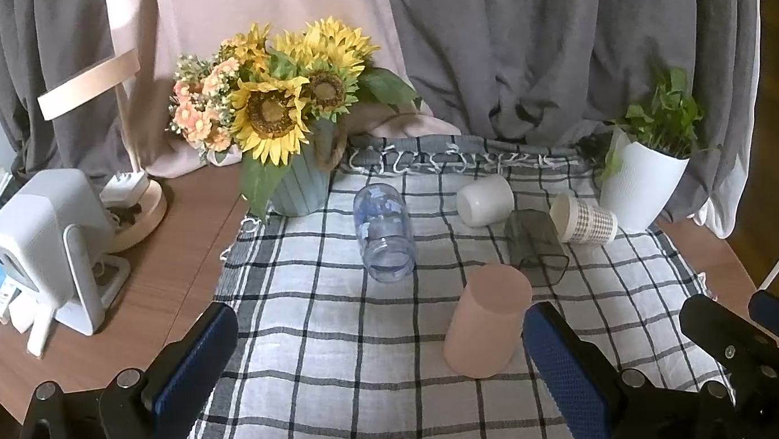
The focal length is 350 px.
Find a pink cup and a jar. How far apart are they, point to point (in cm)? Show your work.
Pink cup: at (488, 319), depth ~ 26.4 cm
Jar: at (384, 231), depth ~ 39.9 cm
Difference in the image plane ~ 10.5 cm
Depth difference = 39.9 - 26.4 = 13.5 cm
Distance = sqrt(difference in the image plane**2 + depth difference**2) = sqrt(10.5**2 + 13.5**2) = 17.1 cm
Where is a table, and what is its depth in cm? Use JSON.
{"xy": [158, 275], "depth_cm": 42.7}
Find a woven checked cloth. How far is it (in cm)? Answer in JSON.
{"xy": [361, 433], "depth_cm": 27.2}
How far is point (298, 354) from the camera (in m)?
0.338
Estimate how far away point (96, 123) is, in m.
0.592
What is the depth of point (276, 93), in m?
0.330
